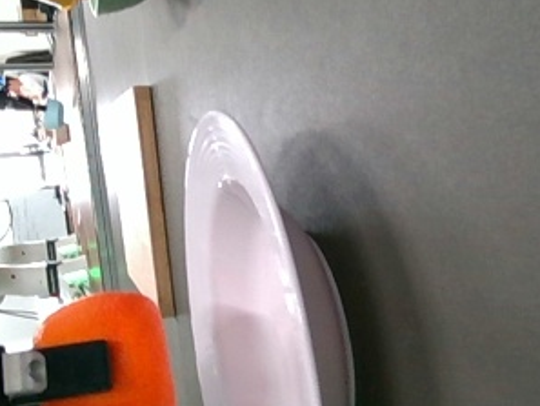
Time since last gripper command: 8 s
<question>what is distance of point <242, 195> to the camera
[metres]</question>
<answer>0.336 meters.</answer>
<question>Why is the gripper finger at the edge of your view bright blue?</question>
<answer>The gripper finger in view is actually bright orange, not blue.</answer>
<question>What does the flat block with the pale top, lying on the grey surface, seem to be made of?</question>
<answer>Wood</answer>
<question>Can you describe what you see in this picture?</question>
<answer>A sideways view of a grey tabletop shows a glossy pale pink dish, a flat wooden block and part of an orange gripper finger, with a bright, cluttered room behind.</answer>
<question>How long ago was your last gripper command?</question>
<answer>My last gripper command was 8 seconds ago.</answer>
<question>Where along the depth axis is the spot at pixel <144, 370>, counting from the camera in metres?</question>
<answer>0.376 meters.</answer>
